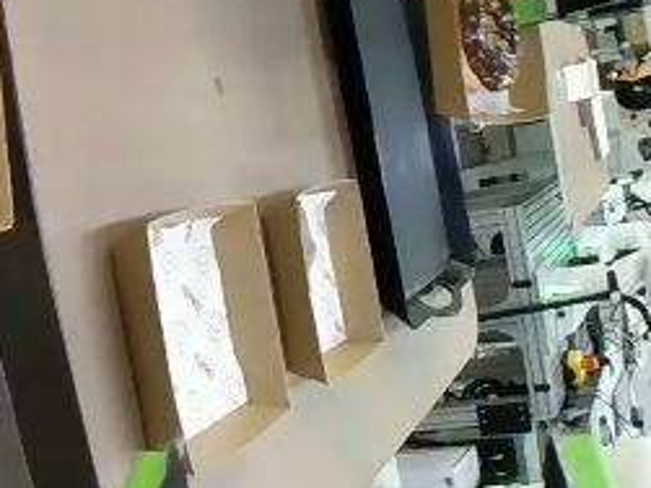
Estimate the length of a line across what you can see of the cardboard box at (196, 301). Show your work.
Actual span ≈ 15.1 cm
Edge pixels: (181, 214), (224, 454)
Span in pixels = √((224 − 181)² + (454 − 214)²) = 244 px
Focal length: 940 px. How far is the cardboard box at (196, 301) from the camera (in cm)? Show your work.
Distance = focal length × actual span ÷ span in pixels = 940 × 15.1 ÷ 244 = 58.2 cm
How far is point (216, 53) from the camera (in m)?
0.656
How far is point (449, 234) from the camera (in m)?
1.110
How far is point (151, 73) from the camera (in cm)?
57.6
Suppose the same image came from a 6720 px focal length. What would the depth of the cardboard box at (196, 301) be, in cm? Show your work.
Distance = focal length × actual span ÷ span in pixels = 6720 × 15.1 ÷ 244 = 415.9 cm
